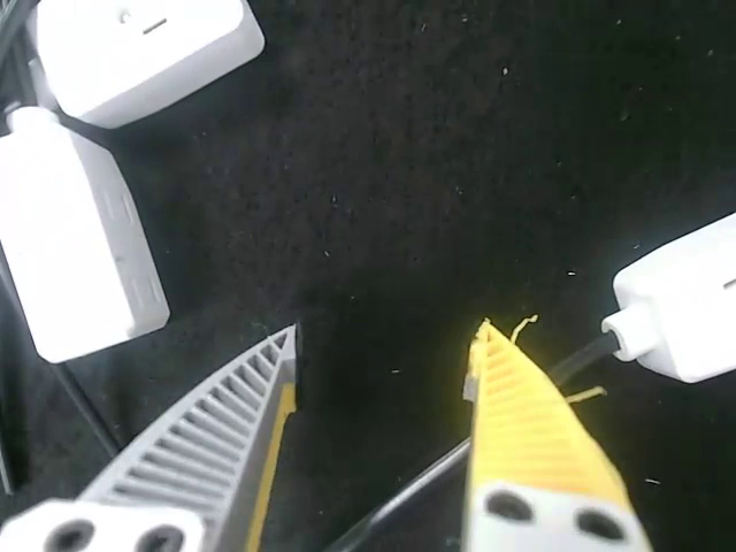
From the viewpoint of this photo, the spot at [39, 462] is 14cm away.
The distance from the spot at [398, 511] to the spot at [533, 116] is 11cm.
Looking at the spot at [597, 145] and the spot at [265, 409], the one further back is the spot at [597, 145].
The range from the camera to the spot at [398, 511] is 14cm.
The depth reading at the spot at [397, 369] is 14cm.
